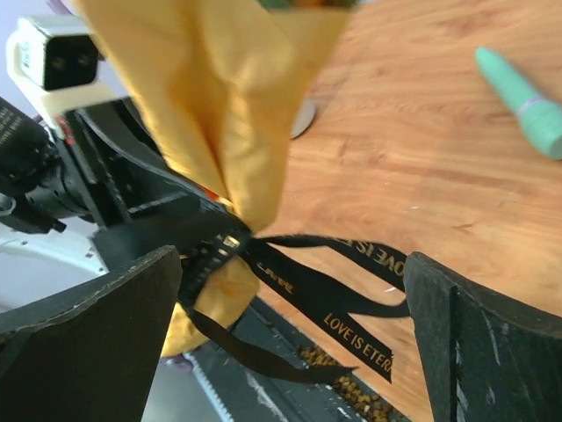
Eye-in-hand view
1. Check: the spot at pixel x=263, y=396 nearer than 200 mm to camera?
No
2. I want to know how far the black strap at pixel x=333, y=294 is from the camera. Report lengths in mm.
Maybe 277 mm.
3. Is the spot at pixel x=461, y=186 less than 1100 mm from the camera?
Yes
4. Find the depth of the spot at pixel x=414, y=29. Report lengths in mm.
Close to 694 mm.
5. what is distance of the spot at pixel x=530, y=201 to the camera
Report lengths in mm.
It's about 374 mm away.
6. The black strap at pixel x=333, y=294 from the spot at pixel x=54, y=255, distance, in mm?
451 mm
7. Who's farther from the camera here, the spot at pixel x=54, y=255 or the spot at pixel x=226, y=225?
The spot at pixel x=54, y=255 is further away.
